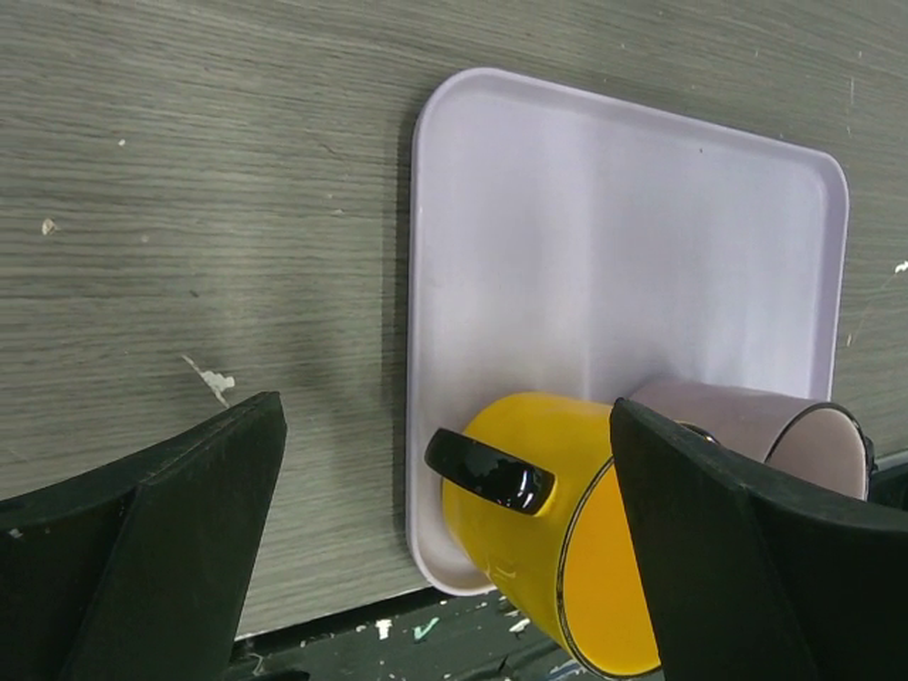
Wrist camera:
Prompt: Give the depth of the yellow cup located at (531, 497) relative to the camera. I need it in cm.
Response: 16.6 centimeters

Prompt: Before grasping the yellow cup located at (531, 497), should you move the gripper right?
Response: Yes

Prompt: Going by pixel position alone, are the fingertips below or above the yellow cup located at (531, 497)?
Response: Above

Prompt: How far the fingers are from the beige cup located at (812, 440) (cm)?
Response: 20.0 centimeters

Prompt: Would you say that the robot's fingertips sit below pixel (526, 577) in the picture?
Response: No

